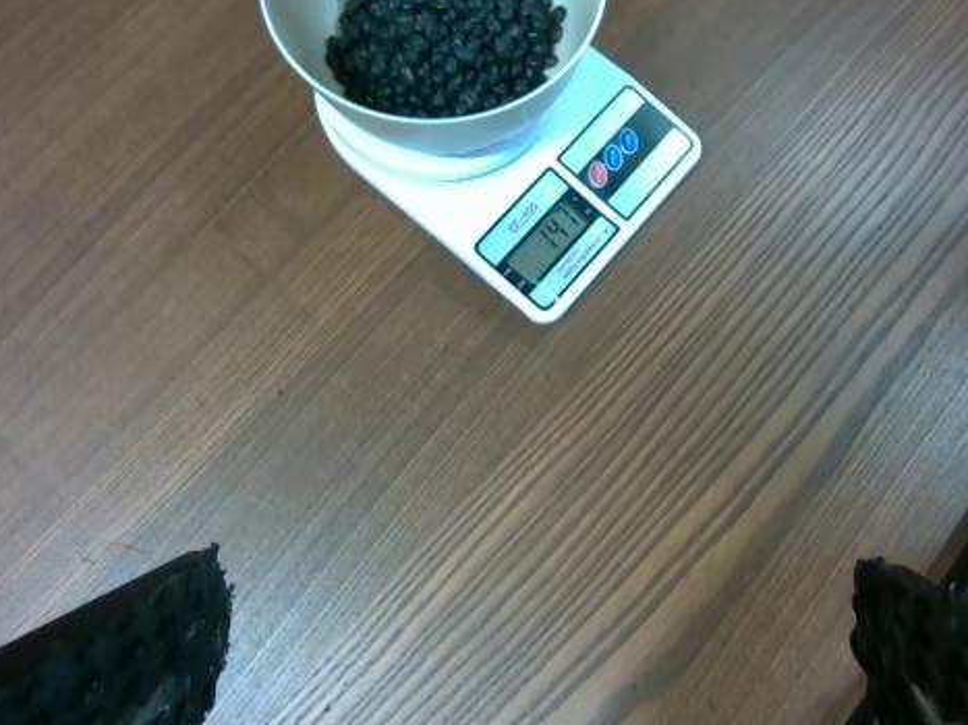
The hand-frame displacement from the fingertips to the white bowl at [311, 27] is 13 cm to the left, 7 cm up and 32 cm forward.
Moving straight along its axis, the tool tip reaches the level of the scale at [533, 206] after 31 cm.
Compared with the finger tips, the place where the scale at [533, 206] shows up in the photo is higher.
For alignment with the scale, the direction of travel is left.
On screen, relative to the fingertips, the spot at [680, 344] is higher.
